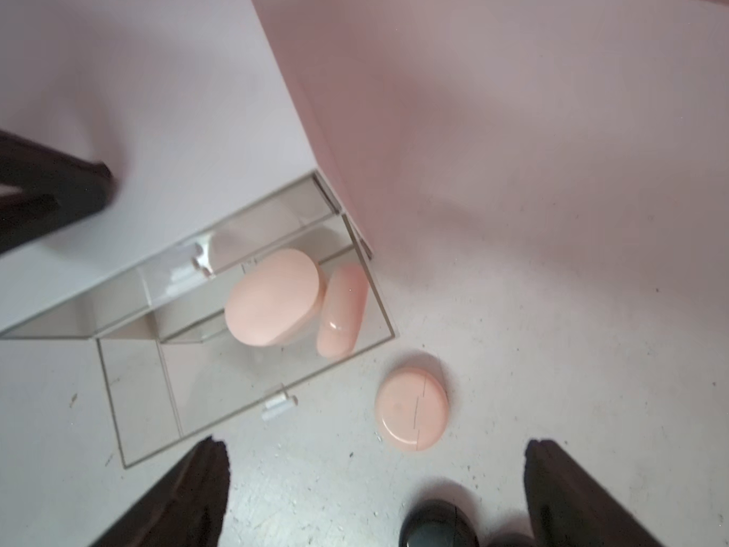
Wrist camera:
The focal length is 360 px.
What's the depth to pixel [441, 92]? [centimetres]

29.0 cm

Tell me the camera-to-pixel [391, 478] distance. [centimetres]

25.0 cm

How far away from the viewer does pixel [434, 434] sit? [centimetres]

23.4 cm

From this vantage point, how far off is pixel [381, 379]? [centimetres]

26.2 cm

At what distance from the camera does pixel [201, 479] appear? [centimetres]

8.6 cm

